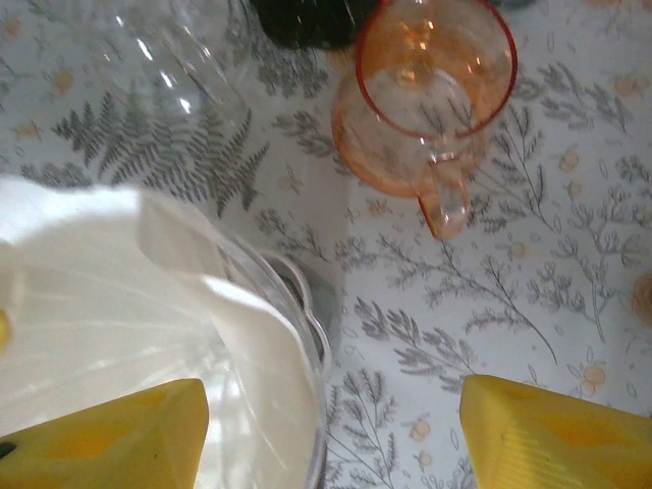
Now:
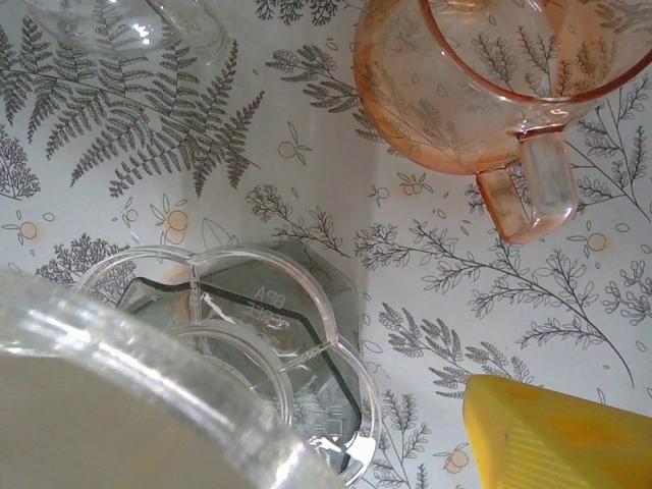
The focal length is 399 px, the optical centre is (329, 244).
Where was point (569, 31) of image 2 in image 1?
[483, 100]
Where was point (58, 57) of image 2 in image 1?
[125, 121]
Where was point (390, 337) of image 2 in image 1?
[363, 325]
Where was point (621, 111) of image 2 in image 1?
[525, 154]
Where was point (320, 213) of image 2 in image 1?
[309, 229]
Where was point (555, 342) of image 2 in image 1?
[492, 328]
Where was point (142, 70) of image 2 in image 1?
[183, 129]
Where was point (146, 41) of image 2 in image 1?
[188, 110]
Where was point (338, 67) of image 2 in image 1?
[322, 126]
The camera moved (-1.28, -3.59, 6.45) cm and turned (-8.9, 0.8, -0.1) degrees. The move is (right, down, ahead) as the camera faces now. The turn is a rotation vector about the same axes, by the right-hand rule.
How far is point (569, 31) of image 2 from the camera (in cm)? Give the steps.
In image 1: (483, 100)
Lens distortion: small
With the camera's turn undone = (483, 100) rotated by (8.9, -0.8, 0.1) degrees = (488, 26)
Disparity in x = 488 − 569 = -81 px
Pixels from centre = 488 − 329 = 159 px
Depth = (focal length × move right − pixels from centre × move ahead) / disparity = (399 × (-1.28) − 159 × 6.45) / (-81) = (-510.72 − 1025.55) / (-81) = -1536.27 / (-81) = 19.0 cm
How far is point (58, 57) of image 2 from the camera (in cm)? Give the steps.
In image 1: (125, 121)
Lens distortion: small
With the camera's turn undone = (125, 121) rotated by (8.9, -0.8, 0.1) degrees = (105, 47)
Disparity in x = 105 − 58 = 47 px
Pixels from centre = 105 − 329 = -224 px
Depth = (focal length × move right − pixels from centre × move ahead) / disparity = (399 × (-1.28) − (-224) × 6.45) / 47 = (-510.72 − (-1444.8)) / 47 = 934.08 / 47 = 19.9 cm
